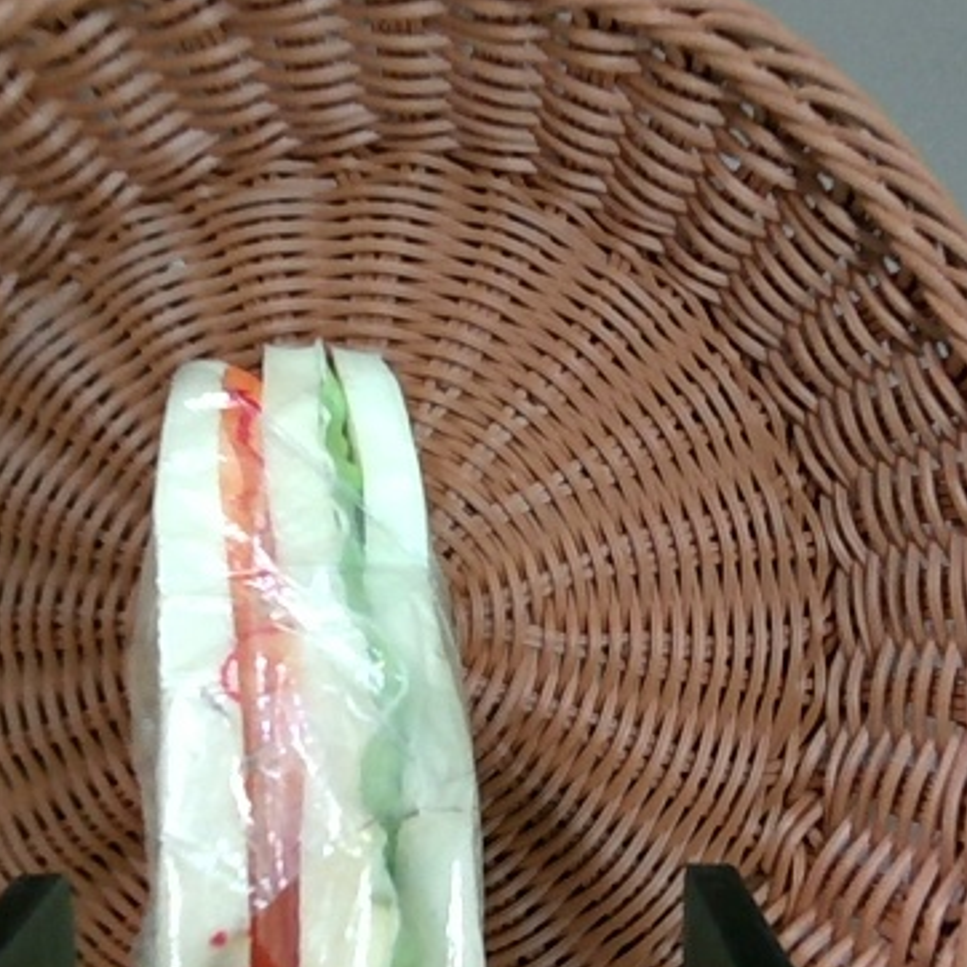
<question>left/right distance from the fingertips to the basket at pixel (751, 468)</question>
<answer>Right: 8.4 cm</answer>
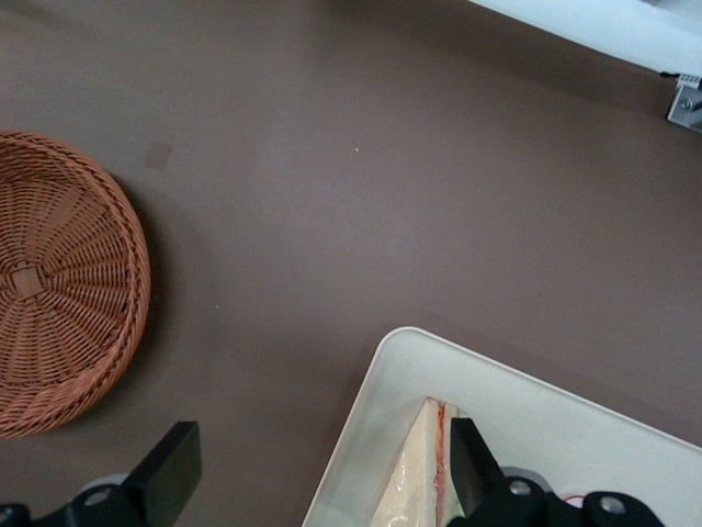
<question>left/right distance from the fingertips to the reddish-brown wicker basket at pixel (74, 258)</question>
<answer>Left: 28.0 cm</answer>
